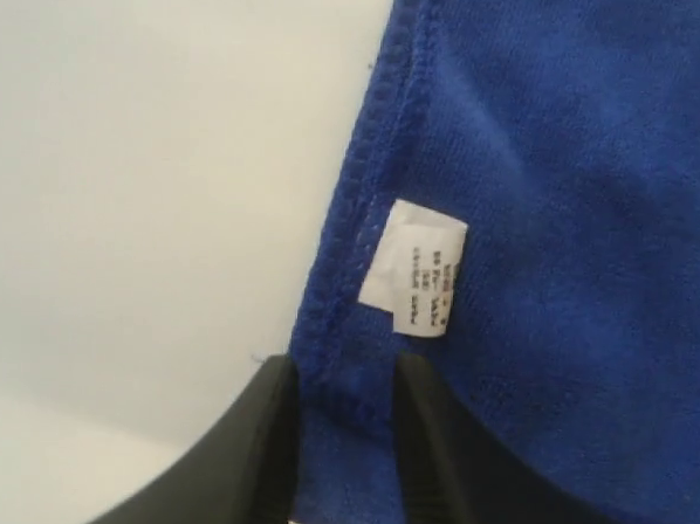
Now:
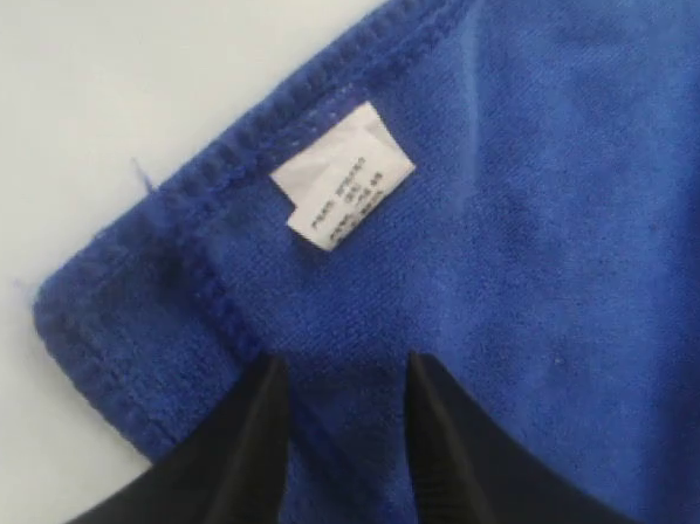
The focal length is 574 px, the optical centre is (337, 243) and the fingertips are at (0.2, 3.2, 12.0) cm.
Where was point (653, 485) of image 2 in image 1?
out of view
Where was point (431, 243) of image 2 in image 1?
[522, 277]
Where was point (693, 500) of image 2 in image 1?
out of view
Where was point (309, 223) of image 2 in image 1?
[409, 322]
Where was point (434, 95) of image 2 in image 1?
[448, 159]
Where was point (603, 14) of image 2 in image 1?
out of view
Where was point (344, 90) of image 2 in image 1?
[373, 203]
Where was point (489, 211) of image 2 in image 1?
[578, 203]
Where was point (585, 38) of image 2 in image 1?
out of view
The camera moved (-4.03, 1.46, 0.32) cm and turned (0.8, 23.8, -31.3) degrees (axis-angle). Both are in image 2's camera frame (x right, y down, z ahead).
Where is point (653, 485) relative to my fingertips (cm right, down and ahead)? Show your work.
Same point in image 1: out of view, so can't triangulate
Depth ~ 17.1 cm
Right of the camera ~ 9.3 cm
Down from the camera ~ 7.1 cm
Offset = (right, down, depth) - fingertips = (9.3, 7.1, 17.1) - (0.2, 3.2, 12.0) = (9.1, 3.9, 5.1) cm
Is that point where the fingertips would close? no
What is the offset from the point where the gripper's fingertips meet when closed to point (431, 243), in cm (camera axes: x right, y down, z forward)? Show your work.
Same point in image 1: (522, 277)
Lens distortion: small
With the camera's turn undone = (522, 277) rotated by (-0.8, -23.8, 31.3) degrees = (244, 309)
Disparity in x = 244 - 431 = -187 px
Pixels from centre = 244 - 337 = -93 px
Depth = (focal length * move right - pixels from centre * move ahead) / disparity = (574 * (-4.03) - (-93) * 0.32) / (-187) = (-2313.22 - (-29.76)) / (-187) = -2283.46 / (-187) = 12.2 cm
Right of the camera = (x - centre x) * depth / focal length = (431 - 337) * 12.2 / 574 = 2.0 cm
Down from the camera = (y - centre y) * depth / focal length = (243 - 243) * 12.2 / 574 = 0.0 cm
Offset = (right, down, depth) - fingertips = (2.0, 0.0, 12.2) - (0.2, 3.2, 12.0) = (1.8, -3.2, 0.2) cm
Is that point where the fingertips would close? no
